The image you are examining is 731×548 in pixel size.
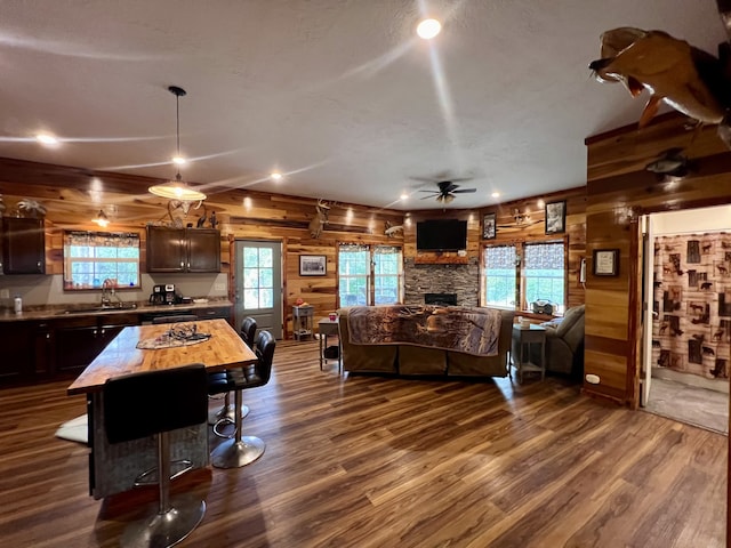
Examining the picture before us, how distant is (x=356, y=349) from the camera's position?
4.19m

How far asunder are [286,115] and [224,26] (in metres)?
1.12

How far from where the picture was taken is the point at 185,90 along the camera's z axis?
2580 millimetres

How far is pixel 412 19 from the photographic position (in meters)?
1.85

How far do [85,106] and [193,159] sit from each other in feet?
4.54

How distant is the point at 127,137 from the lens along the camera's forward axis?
3490mm

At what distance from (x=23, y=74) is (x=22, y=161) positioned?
2.75m

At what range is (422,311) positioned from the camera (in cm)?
412

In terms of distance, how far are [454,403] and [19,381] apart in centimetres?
511

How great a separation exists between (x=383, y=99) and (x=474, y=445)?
300 cm

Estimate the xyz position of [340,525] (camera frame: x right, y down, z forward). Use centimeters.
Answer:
(-14, 145, 185)

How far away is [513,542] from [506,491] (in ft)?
1.32

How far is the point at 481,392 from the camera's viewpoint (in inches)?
146

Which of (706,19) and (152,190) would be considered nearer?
(706,19)

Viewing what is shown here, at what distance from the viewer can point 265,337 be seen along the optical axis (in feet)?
8.78

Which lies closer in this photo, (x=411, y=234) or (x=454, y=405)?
(x=454, y=405)

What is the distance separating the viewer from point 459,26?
1898 millimetres

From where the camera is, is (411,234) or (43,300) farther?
(411,234)

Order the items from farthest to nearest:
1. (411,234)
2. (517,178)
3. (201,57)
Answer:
(411,234) > (517,178) > (201,57)

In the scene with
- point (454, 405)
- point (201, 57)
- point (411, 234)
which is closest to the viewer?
point (201, 57)

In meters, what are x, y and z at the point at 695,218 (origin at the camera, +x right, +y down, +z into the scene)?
(4.04, -0.68, 3.92)

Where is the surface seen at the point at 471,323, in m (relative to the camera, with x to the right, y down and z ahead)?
(1.31, 0.62, 3.96)

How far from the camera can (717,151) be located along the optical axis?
270 centimetres
